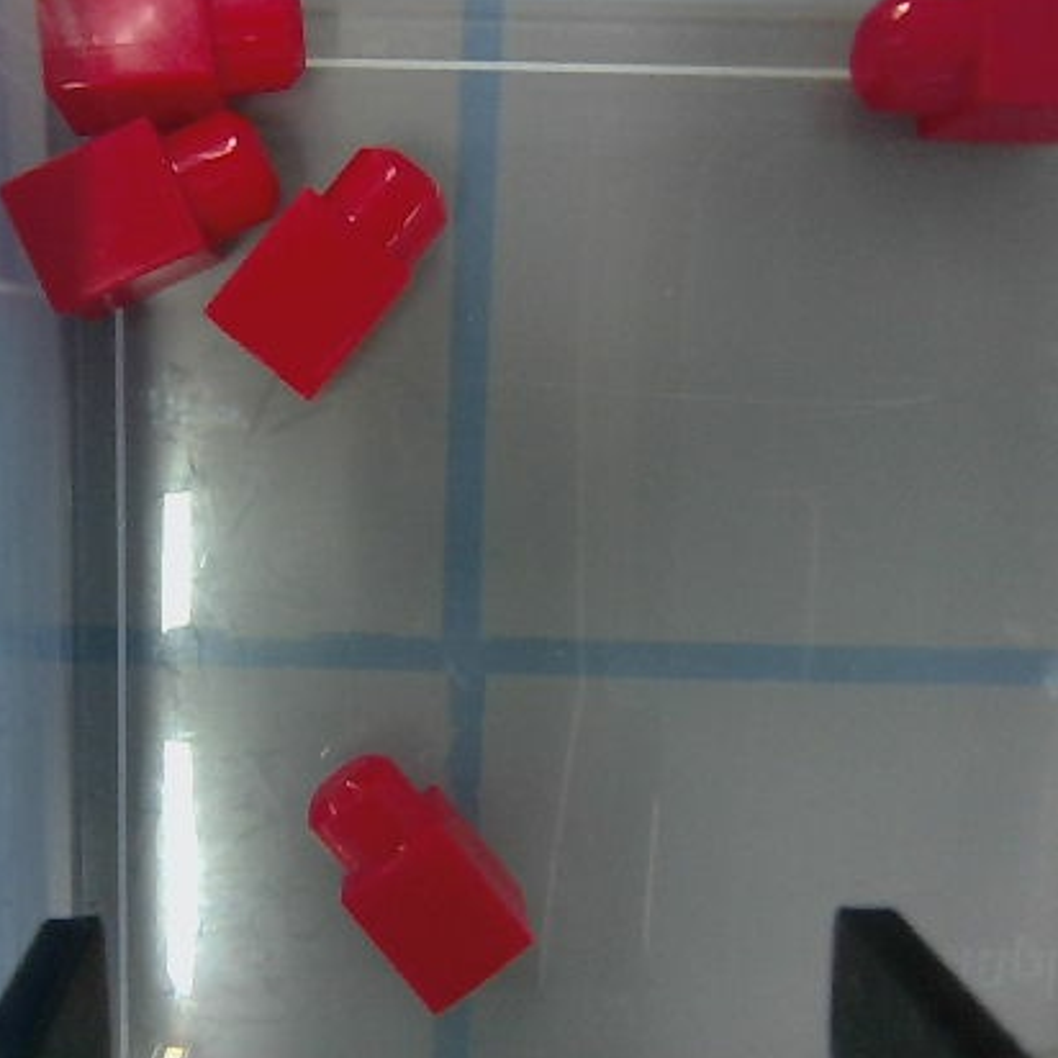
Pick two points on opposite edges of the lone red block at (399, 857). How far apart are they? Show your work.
Real span ≈ 6.1 cm
Opposite edges: (332, 776), (496, 973)
Apparent span = √((496 - 332)² + (973 - 776)²) = 256 px
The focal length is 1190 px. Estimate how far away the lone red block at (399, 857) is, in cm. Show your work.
Depth = focal length · real span / apparent span = 1190 · 6.1 / 256 = 28.4 cm
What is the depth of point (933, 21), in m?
0.27
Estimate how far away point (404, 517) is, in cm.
30.7
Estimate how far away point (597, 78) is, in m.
0.29
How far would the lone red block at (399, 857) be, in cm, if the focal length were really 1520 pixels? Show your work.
Depth = focal length · real span / apparent span = 1520 · 6.1 / 256 = 36.2 cm
